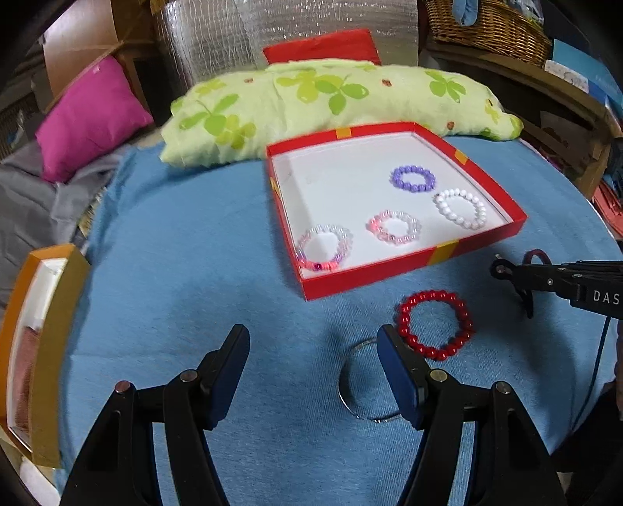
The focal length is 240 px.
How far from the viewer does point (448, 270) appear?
19.5 centimetres

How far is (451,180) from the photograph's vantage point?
0.269 metres

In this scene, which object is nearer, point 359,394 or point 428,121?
point 359,394

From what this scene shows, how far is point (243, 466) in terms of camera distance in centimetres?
12.2

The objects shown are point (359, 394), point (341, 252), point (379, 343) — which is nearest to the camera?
point (379, 343)

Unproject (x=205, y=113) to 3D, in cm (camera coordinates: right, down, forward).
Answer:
(-18.0, -26.2, 31.5)

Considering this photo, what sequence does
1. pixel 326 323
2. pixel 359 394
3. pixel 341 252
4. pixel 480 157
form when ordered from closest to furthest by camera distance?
pixel 359 394, pixel 326 323, pixel 341 252, pixel 480 157

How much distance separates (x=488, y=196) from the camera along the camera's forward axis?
0.795 feet

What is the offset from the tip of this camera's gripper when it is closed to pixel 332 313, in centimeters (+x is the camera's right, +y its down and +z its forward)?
(1.7, 0.2, 5.8)

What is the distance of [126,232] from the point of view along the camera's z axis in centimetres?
31.5

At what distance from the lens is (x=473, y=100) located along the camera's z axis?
1.037ft

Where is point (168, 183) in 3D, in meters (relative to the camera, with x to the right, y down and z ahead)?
(-0.281, -0.166, 0.389)

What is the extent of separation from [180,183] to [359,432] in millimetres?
457

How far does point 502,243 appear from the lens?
7.99 inches

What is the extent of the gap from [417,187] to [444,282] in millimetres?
128

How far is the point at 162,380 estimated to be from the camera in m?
0.165

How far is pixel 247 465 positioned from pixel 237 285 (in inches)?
6.20

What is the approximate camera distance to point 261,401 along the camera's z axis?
15.2 centimetres

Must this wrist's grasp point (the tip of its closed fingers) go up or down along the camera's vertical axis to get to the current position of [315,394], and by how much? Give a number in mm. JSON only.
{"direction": "down", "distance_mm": 55}

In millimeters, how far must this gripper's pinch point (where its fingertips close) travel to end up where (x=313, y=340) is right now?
51

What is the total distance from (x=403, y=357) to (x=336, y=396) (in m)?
0.085

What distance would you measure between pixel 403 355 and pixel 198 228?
27.7 centimetres

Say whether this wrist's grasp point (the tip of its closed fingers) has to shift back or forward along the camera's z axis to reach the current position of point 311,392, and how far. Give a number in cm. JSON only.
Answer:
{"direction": "forward", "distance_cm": 2.2}

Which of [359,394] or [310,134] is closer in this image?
[359,394]

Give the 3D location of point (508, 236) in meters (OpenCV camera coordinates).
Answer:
(0.225, -0.036, 0.203)

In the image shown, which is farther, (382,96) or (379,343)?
(382,96)

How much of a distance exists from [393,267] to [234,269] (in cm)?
14.9
